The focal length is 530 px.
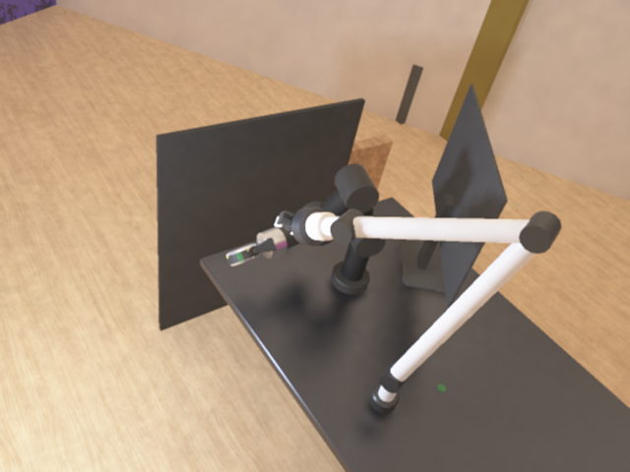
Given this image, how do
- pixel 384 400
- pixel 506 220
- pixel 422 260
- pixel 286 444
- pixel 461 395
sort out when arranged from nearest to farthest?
1. pixel 506 220
2. pixel 384 400
3. pixel 461 395
4. pixel 422 260
5. pixel 286 444

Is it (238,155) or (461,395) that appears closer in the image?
(461,395)

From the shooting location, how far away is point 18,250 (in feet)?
7.777

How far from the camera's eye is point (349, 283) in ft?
5.235

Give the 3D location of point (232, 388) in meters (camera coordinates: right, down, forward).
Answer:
(-0.317, 0.591, 2.054)

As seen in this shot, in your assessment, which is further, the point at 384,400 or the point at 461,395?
the point at 461,395

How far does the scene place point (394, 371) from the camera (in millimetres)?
1246

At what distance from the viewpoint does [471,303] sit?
101.6 centimetres

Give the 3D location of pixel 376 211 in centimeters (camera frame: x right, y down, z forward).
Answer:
(22.5, -8.8, 194.5)

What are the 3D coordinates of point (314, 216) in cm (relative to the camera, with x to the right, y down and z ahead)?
(-0.1, -4.0, 111.7)

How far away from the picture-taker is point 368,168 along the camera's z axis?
2901mm

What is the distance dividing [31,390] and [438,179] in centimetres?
162.1

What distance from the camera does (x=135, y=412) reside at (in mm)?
1913

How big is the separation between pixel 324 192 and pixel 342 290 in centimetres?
72.8

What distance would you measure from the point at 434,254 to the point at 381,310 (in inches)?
13.58

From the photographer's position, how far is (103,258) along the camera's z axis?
2.428 m

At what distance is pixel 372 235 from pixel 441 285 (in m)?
0.763

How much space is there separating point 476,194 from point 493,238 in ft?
1.687

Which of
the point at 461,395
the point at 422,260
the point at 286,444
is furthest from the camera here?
the point at 286,444

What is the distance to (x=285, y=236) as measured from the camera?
1473 mm

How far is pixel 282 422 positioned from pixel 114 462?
0.588 metres

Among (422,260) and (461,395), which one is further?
(422,260)

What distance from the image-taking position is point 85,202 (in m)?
2.682
